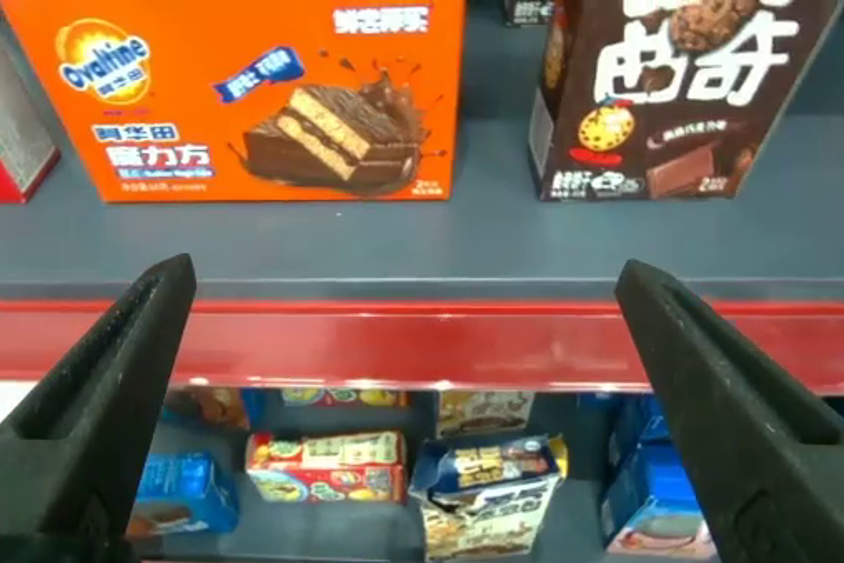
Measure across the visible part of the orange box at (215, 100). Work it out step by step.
Real size ≈ 16.7 cm
Edges: (52, 100), (456, 100)
Size in pixels = 456 − 52 = 404 px
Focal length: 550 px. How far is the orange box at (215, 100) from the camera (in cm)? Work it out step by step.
Depth = focal length × real size ÷ size in pixels = 550 × 16.7 ÷ 404 = 22.7 cm
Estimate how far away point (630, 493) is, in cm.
47.5
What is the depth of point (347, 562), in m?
0.51
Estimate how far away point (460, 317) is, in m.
0.22
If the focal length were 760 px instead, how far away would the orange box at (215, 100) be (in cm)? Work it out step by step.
Depth = focal length × real size ÷ size in pixels = 760 × 16.7 ÷ 404 = 31.4 cm
